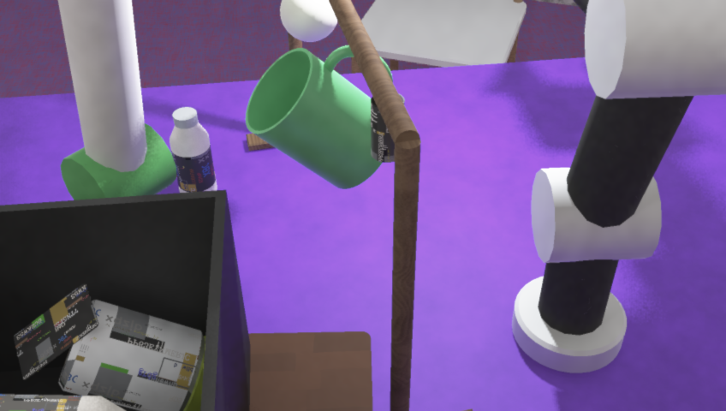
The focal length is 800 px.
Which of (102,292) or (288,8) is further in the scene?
(288,8)

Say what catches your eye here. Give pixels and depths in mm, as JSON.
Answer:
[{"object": "jar", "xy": [137, 361], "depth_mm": 733}, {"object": "bottle", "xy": [192, 152], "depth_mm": 1020}, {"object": "mug", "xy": [317, 116], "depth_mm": 685}, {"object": "card", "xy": [55, 331], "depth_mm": 736}]

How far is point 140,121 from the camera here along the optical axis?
0.79m

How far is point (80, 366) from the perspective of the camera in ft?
2.36

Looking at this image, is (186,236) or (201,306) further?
(201,306)

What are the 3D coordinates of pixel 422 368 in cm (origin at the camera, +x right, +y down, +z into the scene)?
(6.3, 17.3, 85.3)

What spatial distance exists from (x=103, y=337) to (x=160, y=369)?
0.195 feet

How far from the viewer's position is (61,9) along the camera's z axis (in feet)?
2.26

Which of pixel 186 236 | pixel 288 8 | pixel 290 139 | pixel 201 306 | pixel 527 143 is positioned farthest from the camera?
pixel 527 143

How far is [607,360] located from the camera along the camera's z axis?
0.84m

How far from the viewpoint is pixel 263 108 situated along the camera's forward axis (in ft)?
2.45

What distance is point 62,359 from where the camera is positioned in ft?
2.77

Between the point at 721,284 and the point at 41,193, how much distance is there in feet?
2.87

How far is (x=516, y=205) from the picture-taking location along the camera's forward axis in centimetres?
105.6

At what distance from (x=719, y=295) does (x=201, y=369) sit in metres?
0.59

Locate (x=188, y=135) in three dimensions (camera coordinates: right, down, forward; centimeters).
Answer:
(-22.0, -8.8, 101.2)

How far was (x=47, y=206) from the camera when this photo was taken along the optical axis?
719mm

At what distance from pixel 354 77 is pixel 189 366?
681mm
